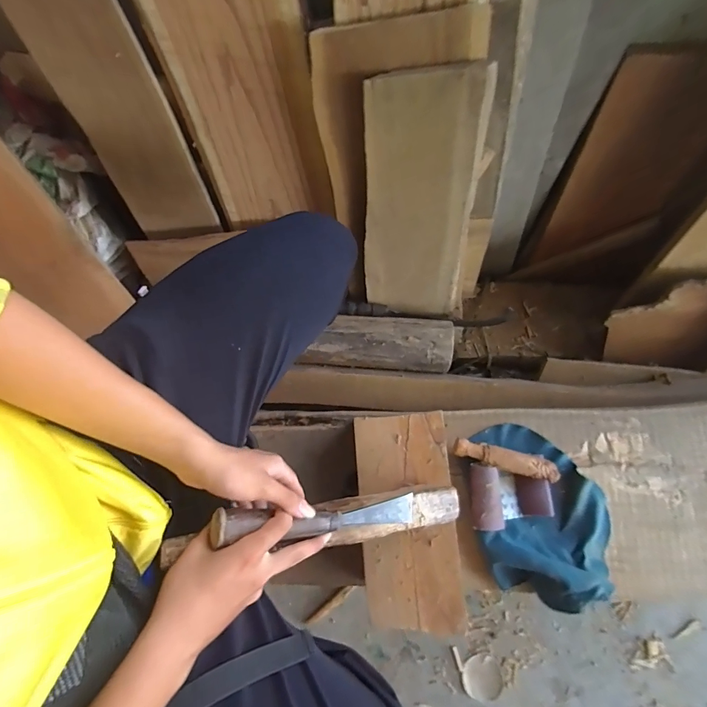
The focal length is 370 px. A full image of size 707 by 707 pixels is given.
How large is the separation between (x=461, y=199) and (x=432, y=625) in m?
0.657

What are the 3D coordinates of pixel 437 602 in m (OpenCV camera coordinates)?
(0.123, 0.368, 0.553)

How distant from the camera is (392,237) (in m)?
0.695

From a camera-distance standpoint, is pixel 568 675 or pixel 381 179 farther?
pixel 568 675

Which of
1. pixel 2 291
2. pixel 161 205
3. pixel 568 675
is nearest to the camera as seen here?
pixel 2 291

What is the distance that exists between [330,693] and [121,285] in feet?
2.644

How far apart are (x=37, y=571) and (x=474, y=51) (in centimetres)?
64.2

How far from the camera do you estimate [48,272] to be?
739mm

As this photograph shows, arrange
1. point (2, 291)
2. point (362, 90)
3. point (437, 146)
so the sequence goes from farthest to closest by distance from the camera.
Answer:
point (437, 146) > point (362, 90) > point (2, 291)

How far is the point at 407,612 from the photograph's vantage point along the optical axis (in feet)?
1.809

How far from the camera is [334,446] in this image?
2.346ft

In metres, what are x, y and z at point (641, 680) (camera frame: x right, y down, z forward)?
(0.678, 0.771, 0.884)

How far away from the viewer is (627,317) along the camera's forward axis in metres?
0.815

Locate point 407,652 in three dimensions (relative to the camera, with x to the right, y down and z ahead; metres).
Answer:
(0.132, 0.726, 0.910)

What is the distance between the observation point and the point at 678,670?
900mm

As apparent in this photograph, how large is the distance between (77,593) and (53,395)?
0.164 meters

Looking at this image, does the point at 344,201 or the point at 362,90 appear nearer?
the point at 362,90

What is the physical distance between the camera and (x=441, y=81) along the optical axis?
18.82 inches

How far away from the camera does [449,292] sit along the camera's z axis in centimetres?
78.9

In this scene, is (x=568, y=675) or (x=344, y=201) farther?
(x=568, y=675)

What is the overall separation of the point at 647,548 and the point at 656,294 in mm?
498

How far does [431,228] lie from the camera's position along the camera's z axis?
672 mm

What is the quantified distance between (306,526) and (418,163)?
1.750 ft
